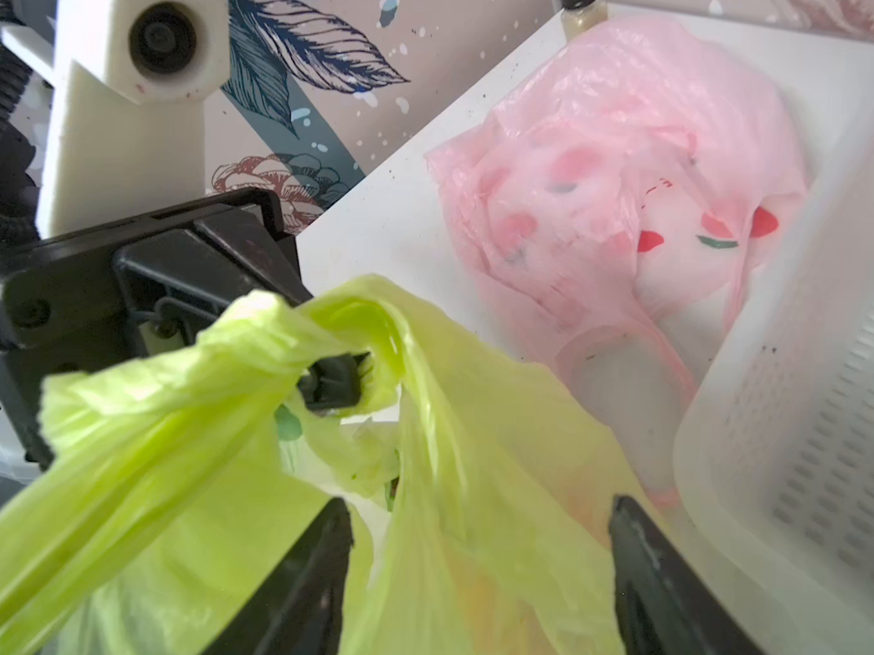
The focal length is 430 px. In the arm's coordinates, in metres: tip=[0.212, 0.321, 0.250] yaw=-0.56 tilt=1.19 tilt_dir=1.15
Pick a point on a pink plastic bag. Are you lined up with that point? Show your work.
Pink plastic bag: pixel (622, 190)
Going straight down, the gripper lands at: (603, 612)
Offset right in the picture ≈ 0.079 m
Offset up in the picture ≈ 0.327 m
Picture right, in the arm's axes = (cos(yaw), sin(yaw)) = (cos(-0.56), sin(-0.56)) = (0.847, -0.531)
Picture up, in the arm's axes = (-sin(yaw), cos(yaw)) = (0.531, 0.847)
Move = offset right × picture right + offset up × picture up = 0.079 × (0.847, -0.531) + 0.327 × (0.531, 0.847) = (0.241, 0.235) m
New position = tip + move = (0.212, 0.321) + (0.241, 0.235) = (0.453, 0.556) m
Length of the move = √(0.241² + 0.235²) = 0.337 m
Lined up (within 0.02 m)? 0.337 ≥ 0.02, so no
